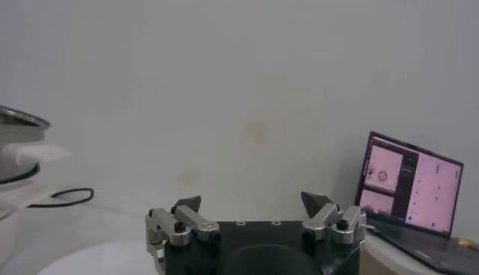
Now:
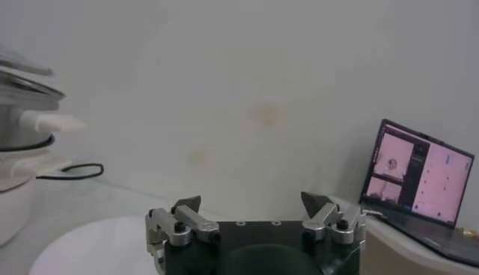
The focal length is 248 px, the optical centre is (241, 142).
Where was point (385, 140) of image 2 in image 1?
[374, 152]
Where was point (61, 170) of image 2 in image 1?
[51, 196]
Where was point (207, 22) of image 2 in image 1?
[194, 44]
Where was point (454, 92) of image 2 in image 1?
[439, 102]
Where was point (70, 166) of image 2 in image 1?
[60, 192]
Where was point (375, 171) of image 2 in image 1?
[366, 183]
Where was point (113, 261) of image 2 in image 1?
out of view
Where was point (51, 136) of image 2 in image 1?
[36, 166]
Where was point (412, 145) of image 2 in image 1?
[401, 156]
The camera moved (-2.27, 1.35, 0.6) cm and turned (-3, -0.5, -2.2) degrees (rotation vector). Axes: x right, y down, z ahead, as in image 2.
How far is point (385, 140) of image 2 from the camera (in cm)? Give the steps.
Same point in image 1: (374, 152)
Lens distortion: small
Corrected for the turn = (374, 152) rotated by (3, 0.5, 2.2) degrees = (376, 144)
Disparity in x = 376 − 385 = -9 px, too small to triangulate
Estimated depth ≈ 70.1 cm
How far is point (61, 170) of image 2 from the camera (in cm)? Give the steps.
Same point in image 1: (51, 196)
Lens distortion: small
Corrected for the turn = (51, 196) rotated by (3, 0.5, 2.2) degrees = (54, 175)
Disparity in x = 54 − 61 = -7 px, too small to triangulate
Estimated depth ≈ 62.9 cm
